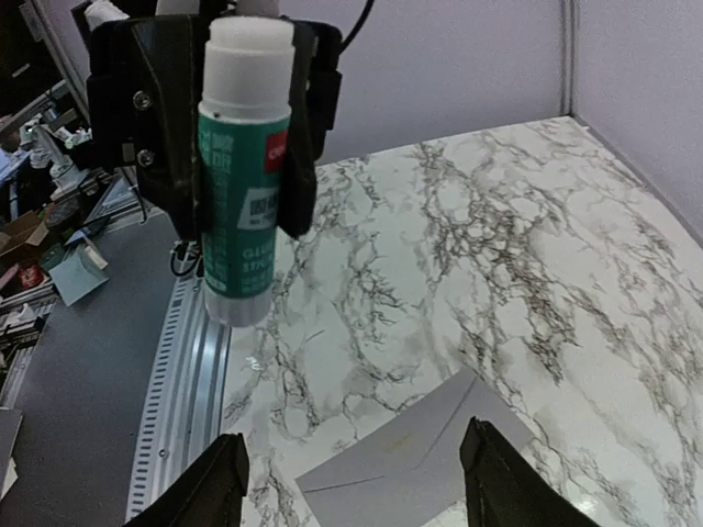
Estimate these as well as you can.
Coming at the envelope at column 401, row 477 from the side nearest the gripper: is that from the right or left in the image?
Answer: left
Should a stitched panorama frame go on the right or left edge to reveal more space on the side of the gripper opposite the envelope?
Answer: left
